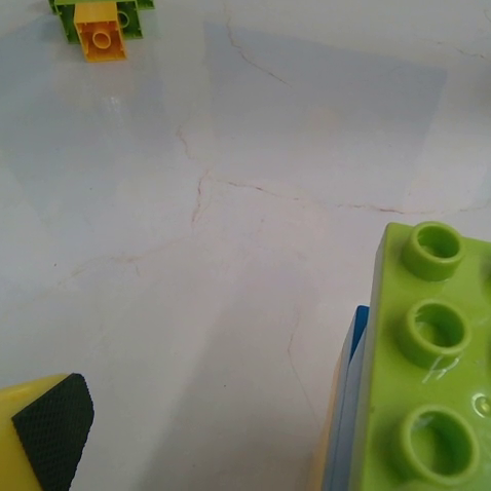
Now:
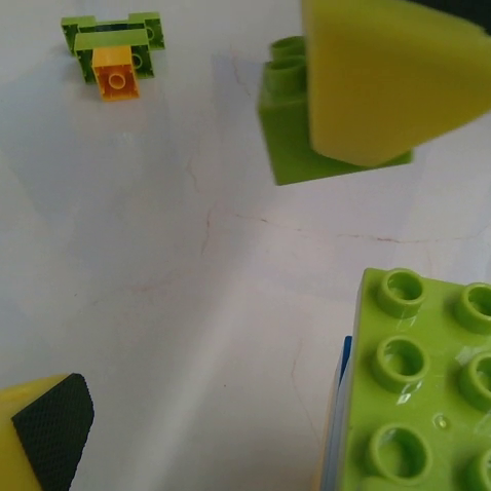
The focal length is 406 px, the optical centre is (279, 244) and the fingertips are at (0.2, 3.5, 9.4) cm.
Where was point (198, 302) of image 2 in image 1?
[188, 273]
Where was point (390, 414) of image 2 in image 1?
[423, 394]
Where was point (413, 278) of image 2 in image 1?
[448, 234]
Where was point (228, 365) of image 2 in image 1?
[220, 340]
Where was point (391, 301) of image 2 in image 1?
[423, 259]
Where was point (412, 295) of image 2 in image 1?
[446, 254]
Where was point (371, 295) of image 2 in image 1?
[396, 253]
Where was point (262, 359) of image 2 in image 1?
[257, 334]
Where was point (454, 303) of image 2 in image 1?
out of view
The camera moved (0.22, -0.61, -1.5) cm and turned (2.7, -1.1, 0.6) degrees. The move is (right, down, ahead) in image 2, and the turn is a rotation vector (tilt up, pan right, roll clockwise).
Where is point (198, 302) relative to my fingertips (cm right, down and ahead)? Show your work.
Match in image 1: (188, 273)
Lens distortion: small
Without the rotation = (188, 273) rotated by (-2.7, 1.1, -0.6) degrees = (196, 293)
Parallax in y = 293 − 302 = -9 px, too small to triangulate
Depth ≈ 21.0 cm
Right of the camera = (x − centre x) × depth ÷ focal length = (198 − 279) × 21.0 ÷ 406 = -4.2 cm
Down from the camera = (y − centre y) × depth ÷ focal length = (302 − 244) × 21.0 ÷ 406 = 3.0 cm
From the fingertips = (right, down, depth) − fingertips = (-4.2, 3.0, 21.0) − (0.2, 3.5, 9.4) = (-4.4, -0.5, 11.6) cm
Between the fingers? no
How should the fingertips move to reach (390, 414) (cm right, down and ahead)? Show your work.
Match in image 1: (423, 394)
Lens distortion: small
Without the rotation = (423, 394) rotated by (-2.7, 1.1, -0.6) degrees = (436, 416)
Parallax in x = 436 − 390 = 46 px
Pixels from centre = 436 − 279 = 157 px
Depth = (focal length × move right − pixels from centre × move ahead) ÷ parallax = (406 × 0.22 − 157 × (-1.5)) ÷ 46 = (89.32 − (-235.5)) ÷ 46 = 324.82 ÷ 46 = 7.1 cm
Right of the camera = (x − centre x) × depth ÷ focal length = (390 − 279) × 7.1 ÷ 406 = 1.9 cm
Down from the camera = (y − centre y) × depth ÷ focal length = (414 − 244) × 7.1 ÷ 406 = 3.0 cm
From the fingertips = (right, down, depth) − fingertips = (1.9, 3.0, 7.1) − (0.2, 3.5, 9.4) = (1.7, -0.5, -2.3) cm
Between the fingers? maybe
